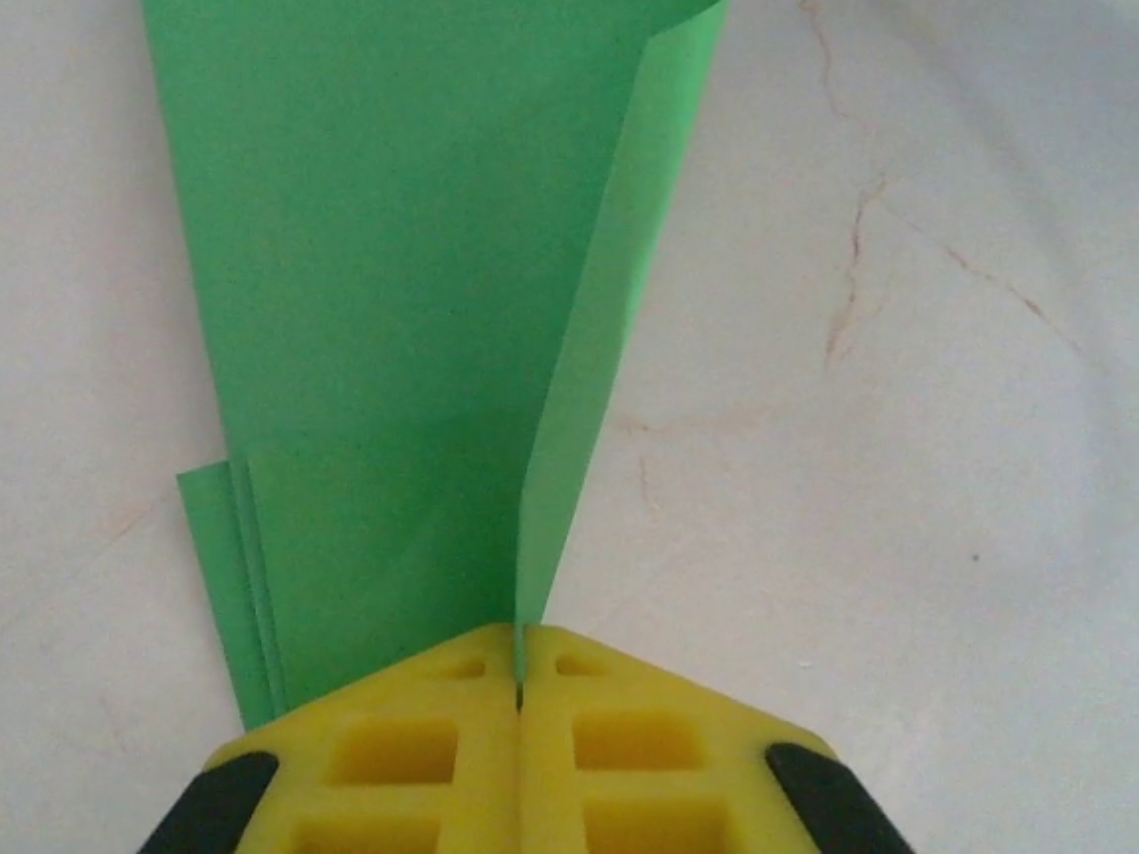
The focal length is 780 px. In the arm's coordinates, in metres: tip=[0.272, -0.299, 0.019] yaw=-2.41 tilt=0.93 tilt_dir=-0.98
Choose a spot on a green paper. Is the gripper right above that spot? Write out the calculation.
Green paper: pixel (399, 82)
Spot straight below the gripper: (512, 673)
Gap right in the image ≈ -0.021 m
Gap up in the image ≈ 0.094 m
Image right, in the arm's axes = (cos(yaw), sin(yaw)) = (cos(-2.41), sin(-2.41)) = (-0.744, -0.668)
Image up, in the arm's axes = (-sin(yaw), cos(yaw)) = (0.668, -0.744)
Move = gap right · image right + gap up · image up = -0.021 · (-0.744, -0.668) + 0.094 · (0.668, -0.744) = (0.078, -0.056) m
Target = tip + move = (0.272, -0.299) + (0.078, -0.056) = (0.350, -0.355) m
Length of the move = √(0.078² + (-0.056)²) = 0.096 m
Lined up (within 0.02 m)? 0.096 ≥ 0.02, so no
